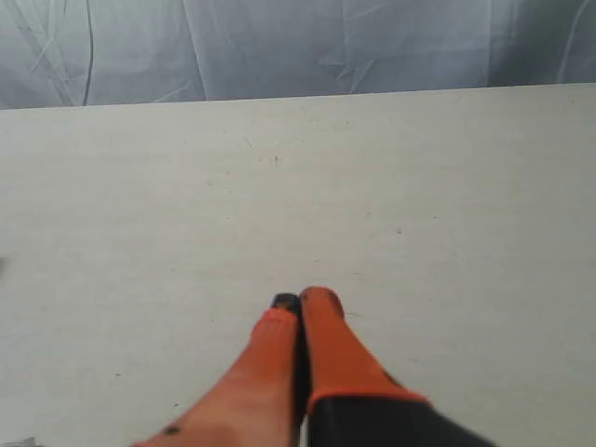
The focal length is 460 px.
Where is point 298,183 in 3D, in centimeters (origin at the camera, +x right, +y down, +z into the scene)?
(0.2, -2.1, 48.8)

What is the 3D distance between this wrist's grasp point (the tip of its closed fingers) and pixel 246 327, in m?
0.229

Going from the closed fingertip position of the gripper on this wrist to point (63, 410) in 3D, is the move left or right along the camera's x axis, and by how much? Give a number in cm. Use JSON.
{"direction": "left", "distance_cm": 15.1}

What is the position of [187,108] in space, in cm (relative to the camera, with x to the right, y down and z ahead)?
(-16.0, -13.9, 67.2)

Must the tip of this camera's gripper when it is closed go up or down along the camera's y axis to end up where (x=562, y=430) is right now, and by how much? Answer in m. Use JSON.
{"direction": "down", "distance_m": 0.095}

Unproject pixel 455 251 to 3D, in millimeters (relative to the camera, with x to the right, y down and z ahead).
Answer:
(132, 40, 383)

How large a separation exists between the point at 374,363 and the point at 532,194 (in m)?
0.413

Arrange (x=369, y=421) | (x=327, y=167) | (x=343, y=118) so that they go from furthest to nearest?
(x=343, y=118) > (x=327, y=167) > (x=369, y=421)

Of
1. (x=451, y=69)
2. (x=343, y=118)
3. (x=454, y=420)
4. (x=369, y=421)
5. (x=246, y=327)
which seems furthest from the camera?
(x=451, y=69)

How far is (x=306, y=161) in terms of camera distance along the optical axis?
526 millimetres

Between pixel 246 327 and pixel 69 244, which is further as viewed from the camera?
pixel 69 244

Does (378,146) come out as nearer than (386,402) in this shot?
No

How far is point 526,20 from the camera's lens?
0.687m

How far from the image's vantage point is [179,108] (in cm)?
67.4

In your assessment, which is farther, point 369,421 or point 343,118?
point 343,118

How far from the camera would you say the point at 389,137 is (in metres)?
0.554

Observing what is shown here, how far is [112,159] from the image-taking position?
563 mm

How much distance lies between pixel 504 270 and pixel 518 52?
48.8 centimetres

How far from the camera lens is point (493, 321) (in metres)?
0.325

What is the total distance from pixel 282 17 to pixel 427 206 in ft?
1.434

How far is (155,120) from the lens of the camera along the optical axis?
0.647 m

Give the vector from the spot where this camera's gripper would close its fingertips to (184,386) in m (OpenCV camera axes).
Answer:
(-0.075, 0.086, 0.184)

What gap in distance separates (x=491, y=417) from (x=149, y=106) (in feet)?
1.961

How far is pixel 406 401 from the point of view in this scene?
0.227 feet

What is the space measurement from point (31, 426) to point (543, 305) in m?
0.352

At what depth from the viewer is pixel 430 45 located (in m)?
0.723

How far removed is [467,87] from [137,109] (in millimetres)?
523
